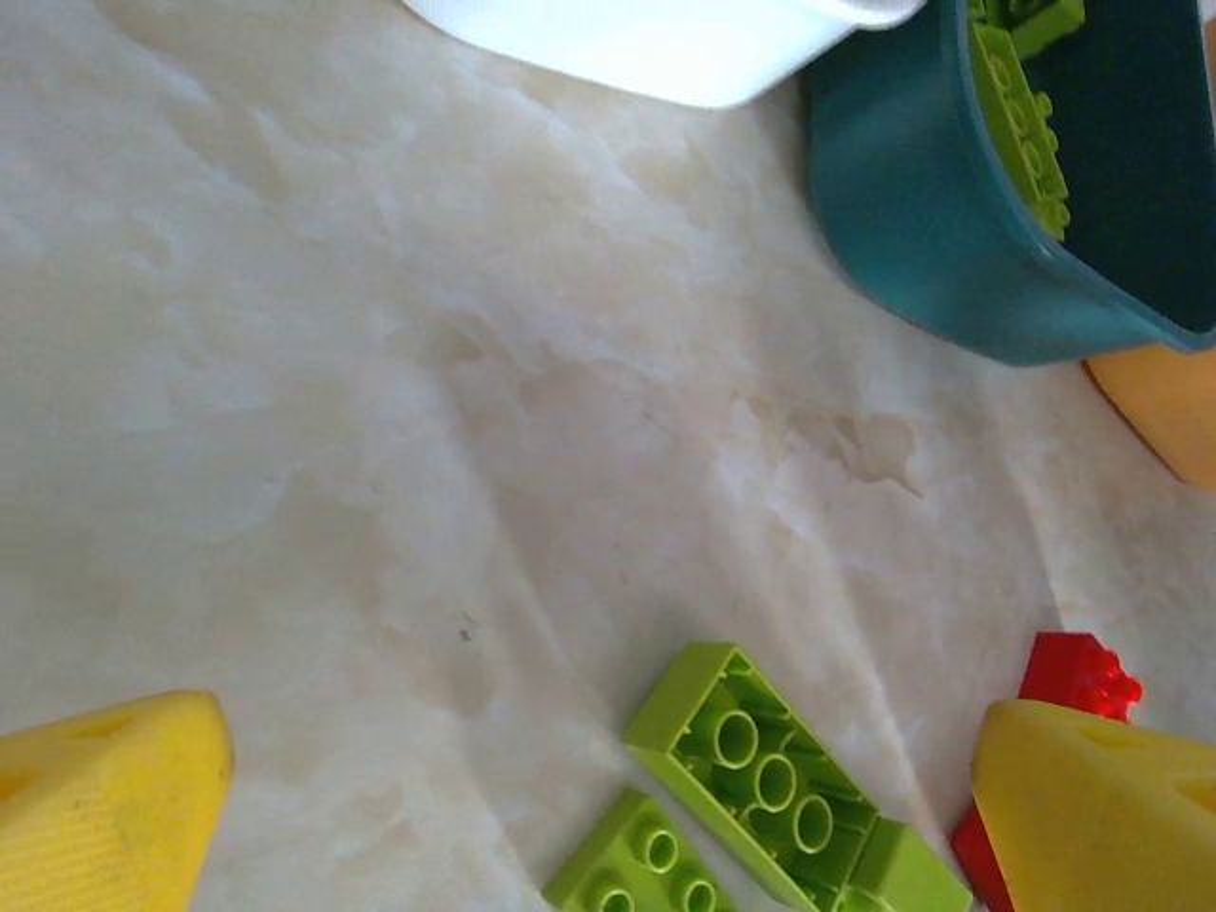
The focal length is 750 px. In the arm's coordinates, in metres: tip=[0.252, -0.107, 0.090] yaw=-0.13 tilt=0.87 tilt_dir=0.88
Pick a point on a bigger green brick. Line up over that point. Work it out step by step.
Bigger green brick: pixel (715, 732)
Where the gripper would land: (403, 698)
Gap right in the image: about 0.067 m
Gap up in the image: about -0.007 m
Image right, in the arm's axes = (cos(yaw), sin(yaw)) = (cos(-0.13), sin(-0.13)) = (0.992, -0.130)
Image up, in the arm's axes = (-sin(yaw), cos(yaw)) = (0.130, 0.992)
Move = gap right * image right + gap up * image up = 0.067 * (0.992, -0.130) + (-0.007) * (0.130, 0.992) = (0.066, -0.016) m
New position = tip + move = (0.252, -0.107) + (0.066, -0.016) = (0.318, -0.123) m
Distance to move = sqrt(0.066^2 + (-0.016)^2) = 0.068 m
Already lined up (within 0.02 m)? 0.068 >= 0.02, so no
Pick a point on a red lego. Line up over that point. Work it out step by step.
Red lego: pixel (1074, 673)
Where the gripper would land: (403, 698)
Gap right in the image: about 0.229 m
Gap up in the image: about 0.004 m
Image right, in the arm's axes = (cos(yaw), sin(yaw)) = (cos(-0.13), sin(-0.13)) = (0.992, -0.130)
Image up, in the arm's axes = (-sin(yaw), cos(yaw)) = (0.130, 0.992)
Move = gap right * image right + gap up * image up = 0.229 * (0.992, -0.130) + 0.004 * (0.130, 0.992) = (0.228, -0.026) m
New position = tip + move = (0.252, -0.107) + (0.228, -0.026) = (0.480, -0.133) m
Distance to move = sqrt(0.228^2 + (-0.026)^2) = 0.229 m
Already lined up (within 0.02 m)? 0.229 >= 0.02, so no
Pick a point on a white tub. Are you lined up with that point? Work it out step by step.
White tub: pixel (690, 52)
Where the gripper would land: (403, 698)
Gap right in the image: about 0.052 m
Gap up in the image: about 0.162 m
Image right, in the arm's axes = (cos(yaw), sin(yaw)) = (cos(-0.13), sin(-0.13)) = (0.992, -0.130)
Image up, in the arm's axes = (-sin(yaw), cos(yaw)) = (0.130, 0.992)
Move = gap right * image right + gap up * image up = 0.052 * (0.992, -0.130) + 0.162 * (0.130, 0.992) = (0.073, 0.154) m
New position = tip + move = (0.252, -0.107) + (0.073, 0.154) = (0.325, 0.047) m
Distance to move = sqrt(0.073^2 + 0.154^2) = 0.170 m
Lined up (within 0.02 m)? 0.170 >= 0.02, so no
